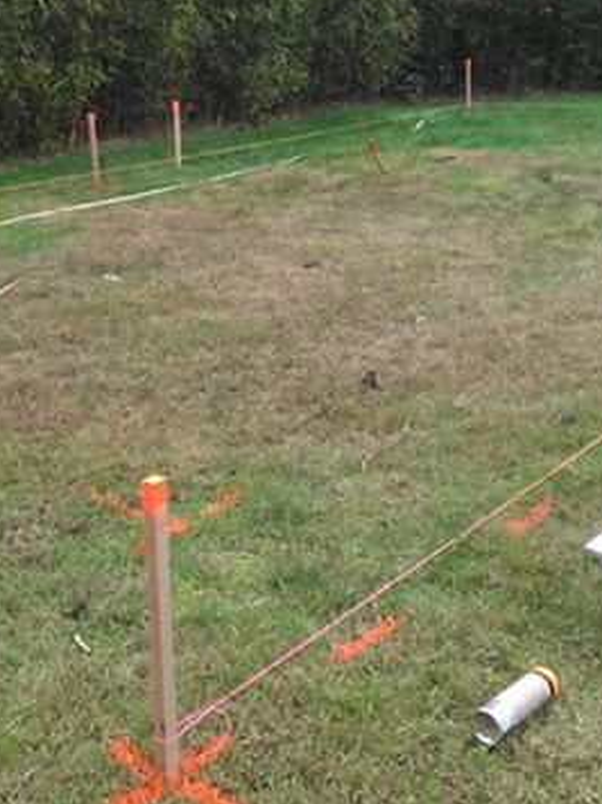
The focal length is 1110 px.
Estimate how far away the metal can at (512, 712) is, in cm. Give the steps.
Endpoints: (474, 737), (557, 674)
Actual size ≈ 17.3 cm
Size in pixels = √((557 - 474)² + (737 - 674)²) = 104 px
Depth = focal length × actual size / size in pixels = 1110 × 17.3 / 104 = 184.6 cm
